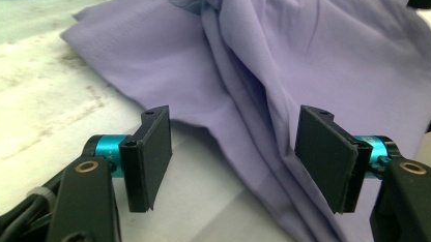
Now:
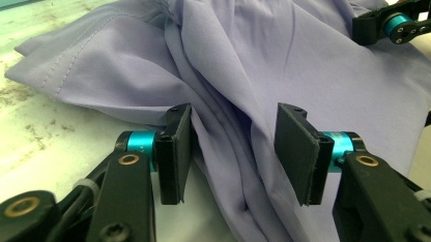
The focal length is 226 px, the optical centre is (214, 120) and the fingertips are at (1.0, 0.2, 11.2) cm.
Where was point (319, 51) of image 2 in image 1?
[340, 40]
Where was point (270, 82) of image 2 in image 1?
[293, 66]
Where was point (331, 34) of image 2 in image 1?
[352, 25]
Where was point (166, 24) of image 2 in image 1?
[202, 9]
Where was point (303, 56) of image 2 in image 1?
[323, 44]
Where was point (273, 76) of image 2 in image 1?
[295, 61]
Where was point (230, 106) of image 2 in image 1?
[258, 87]
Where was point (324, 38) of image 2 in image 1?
[346, 28]
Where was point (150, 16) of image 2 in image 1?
[188, 1]
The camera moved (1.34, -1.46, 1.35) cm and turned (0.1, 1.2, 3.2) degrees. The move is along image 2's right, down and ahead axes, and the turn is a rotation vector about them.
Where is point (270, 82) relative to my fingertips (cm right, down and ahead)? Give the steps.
Same point in image 1: (293, 66)
Lens distortion: small
Corrected for the turn = (293, 66) rotated by (-0.1, -1.2, -3.2) degrees = (285, 63)
Shift in y = 63 - 82 = -19 px
Pixels from centre = 63 - 120 = -57 px
Depth = (focal length × move down - pixels from centre × move ahead) / shift = (226 × (-1.46) - (-57) × 1.35) / (-19) = (-329.96 - (-76.95)) / (-19) = -253.01 / (-19) = 13.3 cm
Right of the camera = (x - centre x) × depth / focal length = (270 - 214) × 13.3 / 226 = 3.3 cm
Down from the camera = (y - centre y) × depth / focal length = (82 - 120) × 13.3 / 226 = -2.2 cm
Offset = (right, down, depth) - fingertips = (3.3, -2.2, 13.3) - (1.0, 0.2, 11.2) = (2.3, -2.4, 2.1) cm
If I closed now, would that point be between the fingertips? no
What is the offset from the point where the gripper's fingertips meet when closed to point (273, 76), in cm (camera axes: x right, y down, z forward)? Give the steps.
Same point in image 1: (295, 61)
Lens distortion: small
Corrected for the turn = (295, 61) rotated by (-0.1, -1.2, -3.2) degrees = (286, 58)
Shift in y = 58 - 76 = -18 px
Pixels from centre = 58 - 120 = -62 px
Depth = (focal length × move down - pixels from centre × move ahead) / shift = (226 × (-1.46) - (-62) × 1.35) / (-18) = (-329.96 - (-83.7)) / (-18) = -246.26 / (-18) = 13.7 cm
Right of the camera = (x - centre x) × depth / focal length = (273 - 214) × 13.7 / 226 = 3.6 cm
Down from the camera = (y - centre y) × depth / focal length = (76 - 120) × 13.7 / 226 = -2.7 cm
Offset = (right, down, depth) - fingertips = (3.6, -2.7, 13.7) - (1.0, 0.2, 11.2) = (2.6, -2.9, 2.5) cm
If I closed now, would that point be between the fingertips? no
